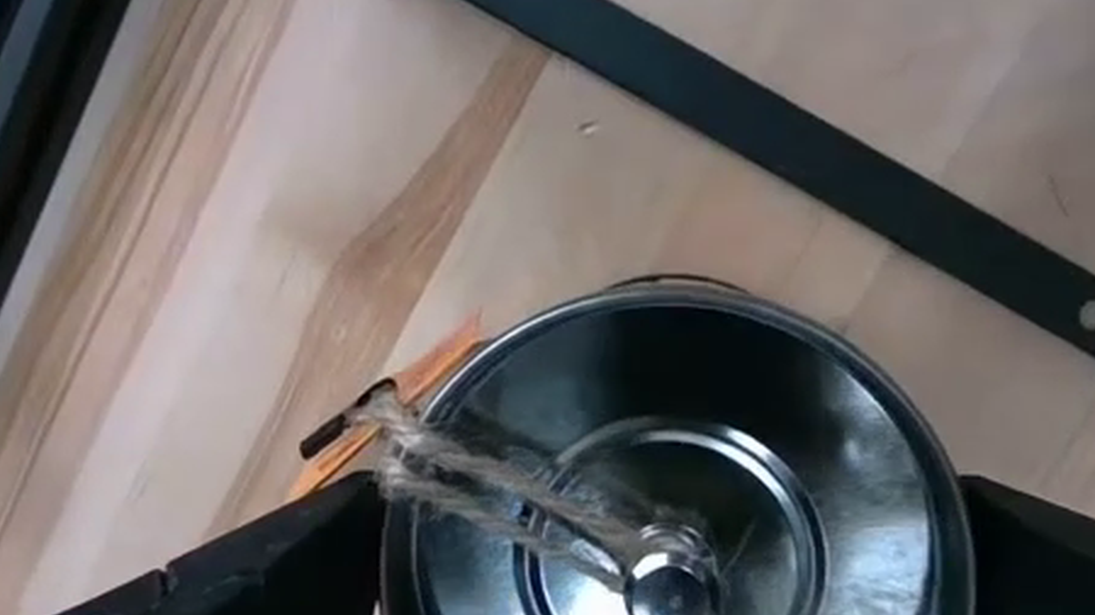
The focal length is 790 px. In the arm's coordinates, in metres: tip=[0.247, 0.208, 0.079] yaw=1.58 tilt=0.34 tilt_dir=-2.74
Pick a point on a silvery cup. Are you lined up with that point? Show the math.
Silvery cup: at (670, 582)
Going straight down, the gripper lands at: (669, 527)
Gap right in the picture ≈ 0.001 m
Gap up in the picture ≈ -0.003 m
Picture right, in the arm's axes = (cos(yaw), sin(yaw)) = (cos(1.58), sin(1.58)) = (-0.009, 1.000)
Picture up, in the arm's axes = (-sin(yaw), cos(yaw)) = (-1.000, -0.009)
Move = gap right × picture right + gap up × picture up = 0.001 × (-0.009, 1.000) + (-0.003) × (-1.000, -0.009) = (0.003, 0.001) m
New position = tip + move = (0.247, 0.208) + (0.003, 0.001) = (0.250, 0.209) m
Length of the move = √(0.003² + 0.001²) = 0.003 m
Lined up (within 0.02 m)? 0.003 < 0.02, so yes
